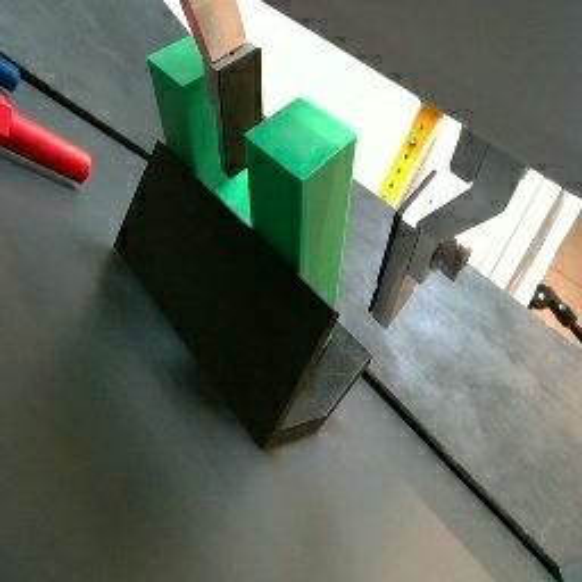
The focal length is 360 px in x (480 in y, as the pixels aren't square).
The spot at column 271, row 485 is how far from the camera? [cm] No need to be exact. 12 centimetres
Which is nearer in depth, the spot at column 476, row 539 or the spot at column 98, row 153? the spot at column 476, row 539
If I'm looking through this camera, how far away is the spot at column 462, row 148? [cm] No need to be exact. 9 centimetres
Estimate the camera's range to the spot at column 176, row 21. [cm] No need to be exact. 56 centimetres
What's the z-distance of the spot at column 453, row 219 from the camera? [cm] No need to be exact. 9 centimetres
Can you estimate how far the spot at column 176, row 21 is from the spot at column 462, row 148? [cm] No need to be exact. 59 centimetres
